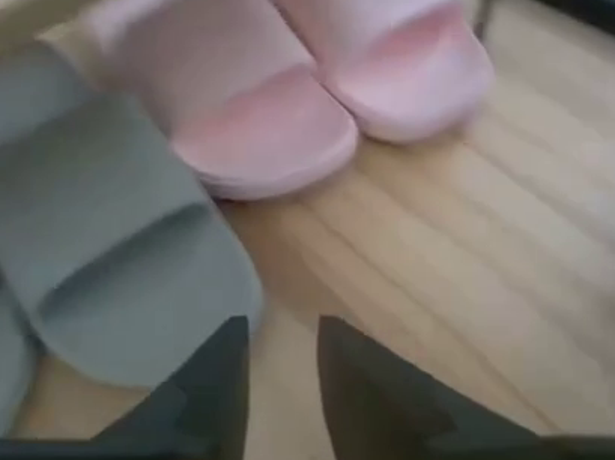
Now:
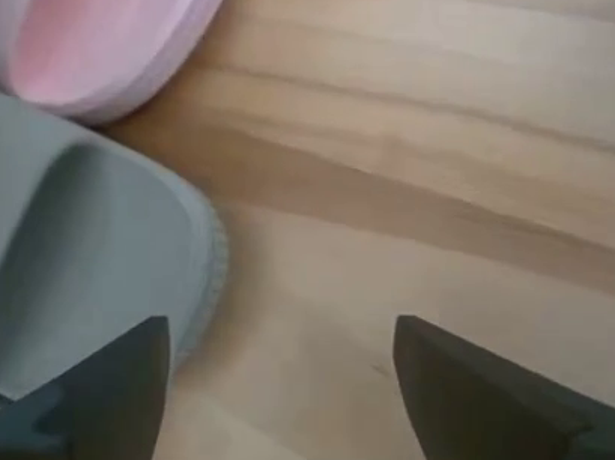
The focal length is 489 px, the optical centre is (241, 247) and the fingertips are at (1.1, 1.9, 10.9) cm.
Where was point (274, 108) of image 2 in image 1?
[332, 258]
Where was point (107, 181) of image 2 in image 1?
[202, 237]
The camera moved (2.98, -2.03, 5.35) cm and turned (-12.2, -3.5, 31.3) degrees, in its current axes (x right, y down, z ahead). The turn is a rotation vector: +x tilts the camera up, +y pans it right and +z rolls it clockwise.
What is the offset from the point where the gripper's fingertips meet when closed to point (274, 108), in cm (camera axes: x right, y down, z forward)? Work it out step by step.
Match in image 1: (332, 258)
Lens distortion: small
Without the rotation = (332, 258) rotated by (12.2, 3.5, -31.3) degrees = (329, 98)
Parallax in x = 329 - 274 = 55 px
Pixels from centre = 329 - 241 = 88 px
Depth = (focal length * move right - pixels from centre * move ahead) / parallax = (489 * 2.98 - 88 * 5.35) / 55 = (1457.22 - 470.8) / 55 = 986.42 / 55 = 17.9 cm
Right of the camera = (x - centre x) * depth / focal length = (274 - 241) * 17.9 / 489 = 1.2 cm
Down from the camera = (y - centre y) * depth / focal length = (108 - 247) * 17.9 / 489 = -5.1 cm
From the fingertips = (right, down, depth) - fingertips = (1.2, -5.1, 17.9) - (1.1, 1.9, 10.9) = (0.1, -7.0, 7.0) cm
Between the fingers? no
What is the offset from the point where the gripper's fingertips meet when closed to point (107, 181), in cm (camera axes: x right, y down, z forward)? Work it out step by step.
Match in image 1: (202, 237)
Lens distortion: small
Without the rotation = (202, 237) rotated by (12.2, 3.5, -31.3) degrees = (202, 151)
Parallax in x = 202 - 107 = 95 px
Pixels from centre = 202 - 241 = -39 px
Depth = (focal length * move right - pixels from centre * move ahead) / parallax = (489 * 2.98 - (-39) * 5.35) / 95 = (1457.22 - (-208.65)) / 95 = 1665.87 / 95 = 17.5 cm
Right of the camera = (x - centre x) * depth / focal length = (107 - 241) * 17.5 / 489 = -4.8 cm
Down from the camera = (y - centre y) * depth / focal length = (181 - 247) * 17.5 / 489 = -2.4 cm
From the fingertips = (right, down, depth) - fingertips = (-4.8, -2.4, 17.5) - (1.1, 1.9, 10.9) = (-5.9, -4.3, 6.6) cm
Between the fingers? no
